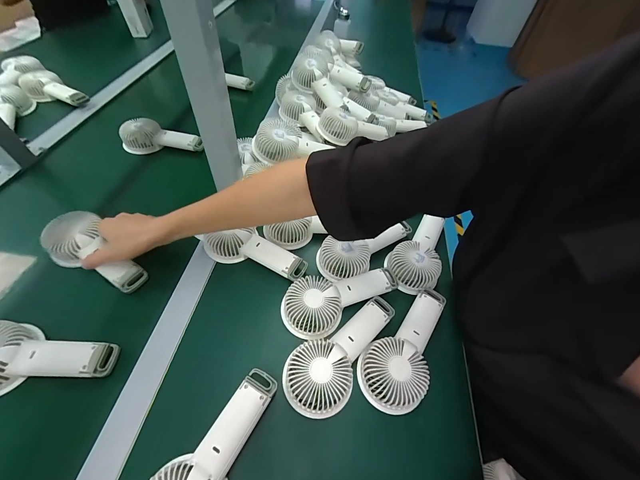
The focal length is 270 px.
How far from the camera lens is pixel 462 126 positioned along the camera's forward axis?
0.231 meters

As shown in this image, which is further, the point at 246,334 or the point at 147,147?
the point at 147,147

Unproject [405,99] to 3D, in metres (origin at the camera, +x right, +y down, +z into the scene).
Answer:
(0.235, -0.388, 0.747)

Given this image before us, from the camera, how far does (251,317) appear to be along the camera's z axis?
512 mm

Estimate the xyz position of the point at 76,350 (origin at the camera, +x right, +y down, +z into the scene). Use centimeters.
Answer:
(-30.3, 13.8, 33.7)

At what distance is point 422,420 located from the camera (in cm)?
35.3

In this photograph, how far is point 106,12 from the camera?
0.983 meters

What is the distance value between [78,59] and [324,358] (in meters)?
1.458

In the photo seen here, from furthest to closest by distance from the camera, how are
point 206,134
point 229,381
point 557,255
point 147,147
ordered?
1. point 147,147
2. point 229,381
3. point 206,134
4. point 557,255

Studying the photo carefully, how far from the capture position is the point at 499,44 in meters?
2.061

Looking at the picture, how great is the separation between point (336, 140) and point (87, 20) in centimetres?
113.3

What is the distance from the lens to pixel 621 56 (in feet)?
0.496

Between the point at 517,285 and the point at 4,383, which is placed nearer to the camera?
the point at 517,285

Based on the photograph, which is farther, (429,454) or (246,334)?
(246,334)

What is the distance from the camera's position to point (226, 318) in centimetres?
50.0

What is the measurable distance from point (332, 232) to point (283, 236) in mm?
130

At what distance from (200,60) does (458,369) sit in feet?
1.747

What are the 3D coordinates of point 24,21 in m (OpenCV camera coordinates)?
(-1.796, -1.330, 1.646)

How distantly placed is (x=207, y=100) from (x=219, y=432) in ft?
1.350

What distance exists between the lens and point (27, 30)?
167.6cm

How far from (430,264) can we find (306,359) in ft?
0.790

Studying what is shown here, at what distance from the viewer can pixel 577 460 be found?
0.217 m

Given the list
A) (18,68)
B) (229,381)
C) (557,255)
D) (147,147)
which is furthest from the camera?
(18,68)
